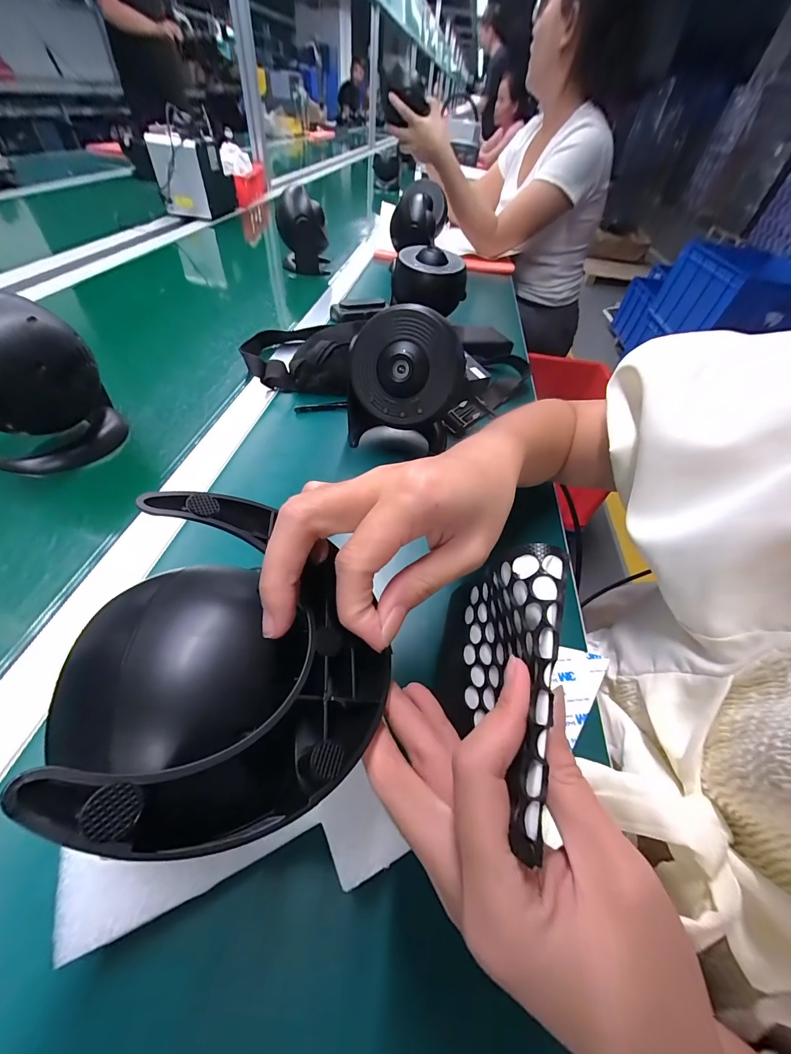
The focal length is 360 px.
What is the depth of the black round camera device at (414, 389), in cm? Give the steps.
Edge pixels: (431, 309), (431, 455)
True span ≈ 15.5 cm
Span in the image = 455 - 309 = 146 px
Distance = focal length × true span / span in the image = 360 × 15.5 / 146 = 38.2 cm
